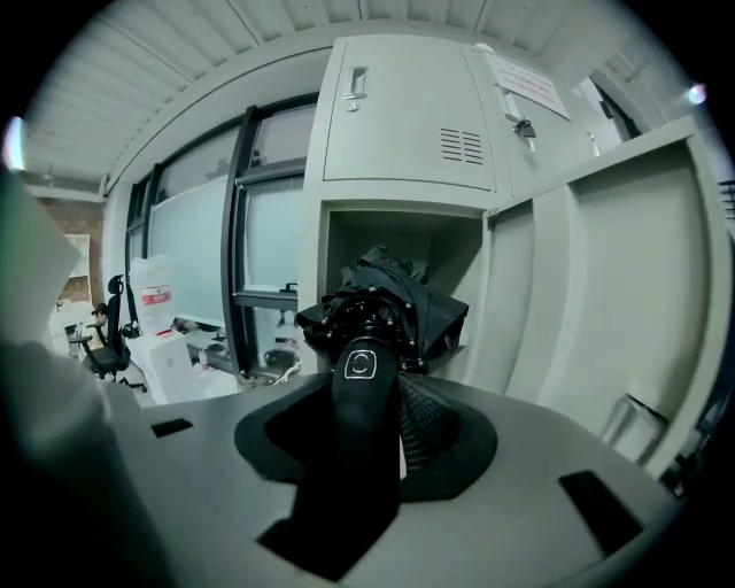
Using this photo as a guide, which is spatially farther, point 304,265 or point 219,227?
point 219,227

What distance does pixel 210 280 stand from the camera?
1.123 meters

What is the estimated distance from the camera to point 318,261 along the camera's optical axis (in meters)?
0.245

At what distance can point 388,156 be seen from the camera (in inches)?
8.44

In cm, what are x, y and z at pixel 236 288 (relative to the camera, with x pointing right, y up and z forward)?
(-92.5, 1.5, 104.4)

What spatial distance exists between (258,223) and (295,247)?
0.346 m

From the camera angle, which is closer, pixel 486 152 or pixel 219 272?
pixel 486 152

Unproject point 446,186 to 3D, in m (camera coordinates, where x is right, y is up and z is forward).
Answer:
(0.110, 0.148, 0.212)

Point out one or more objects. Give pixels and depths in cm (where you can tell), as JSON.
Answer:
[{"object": "canopy", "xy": [397, 301], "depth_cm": 11.6}, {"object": "handle", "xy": [362, 396]}]

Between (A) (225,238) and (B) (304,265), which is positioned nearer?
(B) (304,265)

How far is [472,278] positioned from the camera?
11.31 inches

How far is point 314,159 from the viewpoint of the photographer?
0.736 feet

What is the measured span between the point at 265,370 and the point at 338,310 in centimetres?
154.7

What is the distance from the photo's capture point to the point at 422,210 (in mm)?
238

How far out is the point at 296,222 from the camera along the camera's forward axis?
3.270 ft

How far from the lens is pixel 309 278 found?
24.6 cm

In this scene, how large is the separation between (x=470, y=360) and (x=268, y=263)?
1.200 m

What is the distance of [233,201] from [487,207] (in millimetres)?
1405
